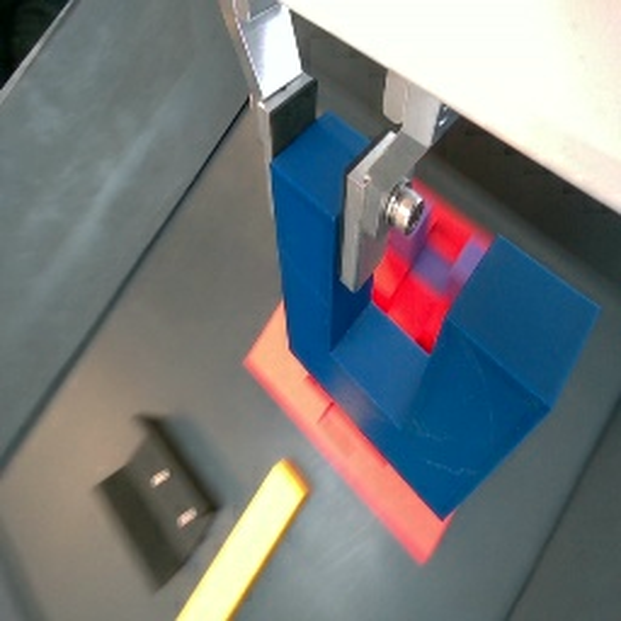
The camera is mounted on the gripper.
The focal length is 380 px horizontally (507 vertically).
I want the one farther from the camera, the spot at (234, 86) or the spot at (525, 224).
The spot at (234, 86)
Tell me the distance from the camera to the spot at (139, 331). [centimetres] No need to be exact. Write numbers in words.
Fifty-two centimetres
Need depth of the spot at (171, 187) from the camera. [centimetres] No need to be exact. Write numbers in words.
Fifty-three centimetres
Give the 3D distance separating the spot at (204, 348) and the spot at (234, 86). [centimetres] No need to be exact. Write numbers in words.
Twenty-nine centimetres
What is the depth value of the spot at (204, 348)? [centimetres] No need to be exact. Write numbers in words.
Forty-nine centimetres
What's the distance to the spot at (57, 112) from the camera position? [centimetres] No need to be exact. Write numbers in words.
Forty-seven centimetres
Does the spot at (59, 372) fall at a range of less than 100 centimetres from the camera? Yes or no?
Yes
